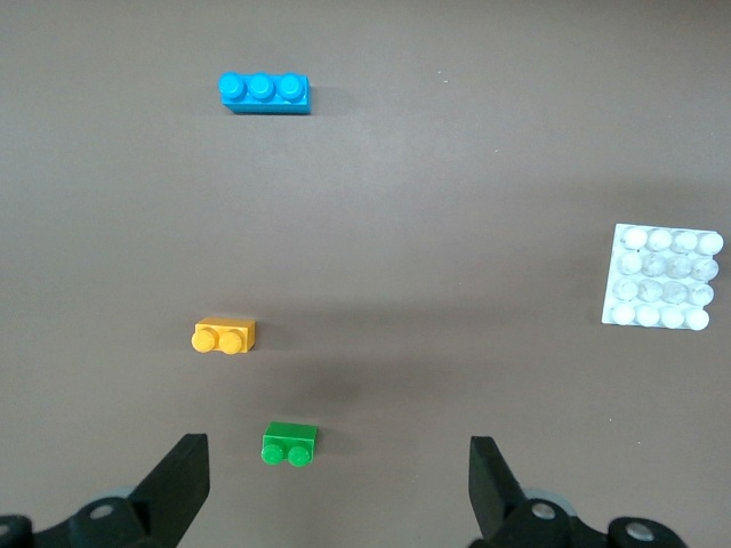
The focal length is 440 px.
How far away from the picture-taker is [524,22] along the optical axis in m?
0.513

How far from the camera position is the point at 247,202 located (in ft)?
1.762

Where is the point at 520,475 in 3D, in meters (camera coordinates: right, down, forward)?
(0.204, 0.265, 0.594)

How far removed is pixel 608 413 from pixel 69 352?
0.705 m

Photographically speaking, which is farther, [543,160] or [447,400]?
[447,400]

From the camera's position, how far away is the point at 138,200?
53.4 centimetres

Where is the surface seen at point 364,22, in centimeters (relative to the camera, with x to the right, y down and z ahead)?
(-0.5, -29.8, 51.0)

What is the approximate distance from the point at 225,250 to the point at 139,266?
0.357 ft

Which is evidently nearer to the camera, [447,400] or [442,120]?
[442,120]

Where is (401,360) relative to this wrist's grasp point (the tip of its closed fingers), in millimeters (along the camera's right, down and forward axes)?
(52, 42, 404)

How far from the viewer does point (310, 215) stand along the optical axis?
0.540 meters

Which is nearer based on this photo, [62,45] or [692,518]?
[62,45]

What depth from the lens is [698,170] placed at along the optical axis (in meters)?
0.542

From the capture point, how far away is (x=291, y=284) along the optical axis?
552mm

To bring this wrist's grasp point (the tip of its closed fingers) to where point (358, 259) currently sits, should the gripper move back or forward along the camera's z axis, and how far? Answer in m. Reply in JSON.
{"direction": "forward", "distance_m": 0.385}

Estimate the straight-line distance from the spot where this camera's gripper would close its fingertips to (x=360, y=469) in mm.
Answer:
466

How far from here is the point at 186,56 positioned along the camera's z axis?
512mm

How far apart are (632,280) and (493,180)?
0.214m

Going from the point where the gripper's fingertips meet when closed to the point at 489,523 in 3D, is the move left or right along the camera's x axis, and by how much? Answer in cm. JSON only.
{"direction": "right", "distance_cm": 4.4}

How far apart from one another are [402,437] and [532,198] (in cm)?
34.9

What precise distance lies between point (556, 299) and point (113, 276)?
557 mm

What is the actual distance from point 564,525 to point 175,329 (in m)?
0.538

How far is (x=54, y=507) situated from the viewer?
588 millimetres

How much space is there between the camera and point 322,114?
0.524 meters

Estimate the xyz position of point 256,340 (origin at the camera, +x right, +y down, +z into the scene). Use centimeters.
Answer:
(-14.3, 7.8, 56.1)
